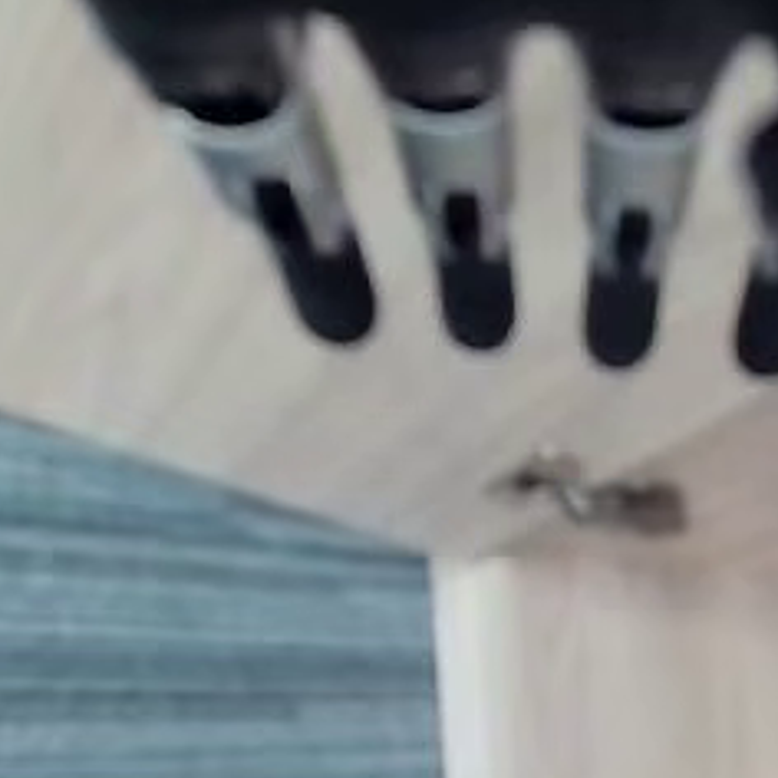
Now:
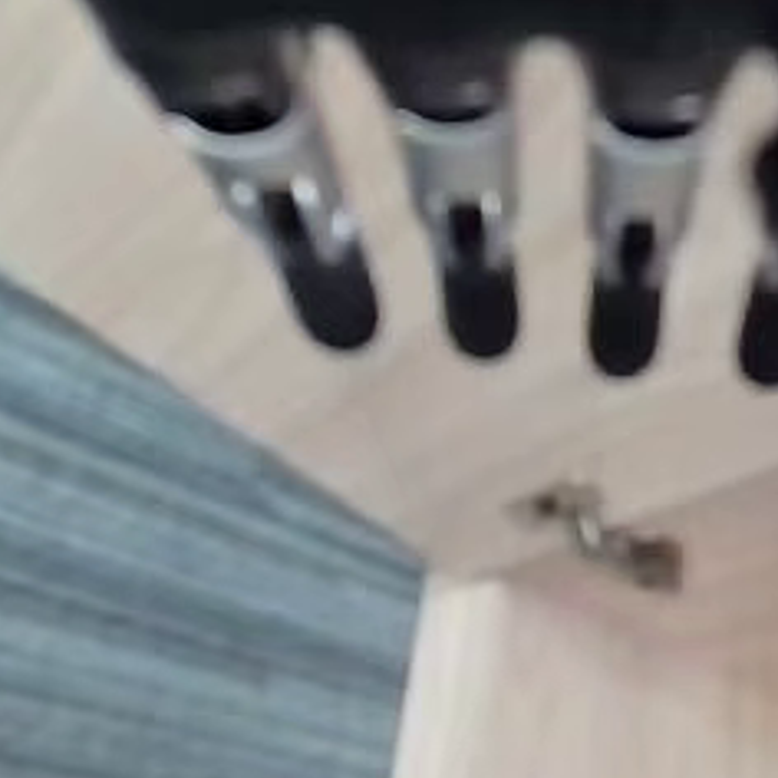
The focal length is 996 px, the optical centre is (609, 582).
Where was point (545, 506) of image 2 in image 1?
[525, 482]
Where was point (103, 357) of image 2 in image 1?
[39, 432]
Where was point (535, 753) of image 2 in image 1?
[581, 718]
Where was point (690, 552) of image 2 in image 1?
[688, 491]
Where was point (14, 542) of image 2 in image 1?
[5, 649]
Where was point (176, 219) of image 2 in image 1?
[47, 298]
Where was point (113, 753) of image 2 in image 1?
out of view
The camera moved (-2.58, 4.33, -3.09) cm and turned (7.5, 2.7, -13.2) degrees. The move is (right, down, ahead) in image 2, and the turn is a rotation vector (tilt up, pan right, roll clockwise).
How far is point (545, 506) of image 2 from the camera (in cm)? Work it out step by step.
Match in image 1: (525, 482)
Lens distortion: small
With the camera's turn undone = (525, 482) rotated by (-7.5, -2.7, 13.2) degrees = (489, 590)
Shift in y = 590 − 506 = 84 px
Pixels from centre = 590 − 582 = 8 px
Depth = (focal length × move down − pixels from centre × move ahead) ÷ shift = (996 × 4.33 − 8 × (-3.09)) ÷ 84 = (4312.68 − (-24.72)) ÷ 84 = 4337.4 ÷ 84 = 51.6 cm
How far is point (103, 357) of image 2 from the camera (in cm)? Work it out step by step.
Match in image 1: (39, 432)
Lens distortion: small
With the camera's turn undone = (39, 432) rotated by (-7.5, -2.7, 13.2) degrees = (23, 428)
Shift in x = 23 − 103 = -80 px
Pixels from centre = 23 − 609 = -586 px
Depth = (focal length × move right − pixels from centre × move ahead) ÷ shift = (996 × (-2.58) − (-586) × (-3.09)) ÷ (-80) = (-2569.68 − 1810.74) ÷ (-80) = -4380.42 ÷ (-80) = 54.8 cm
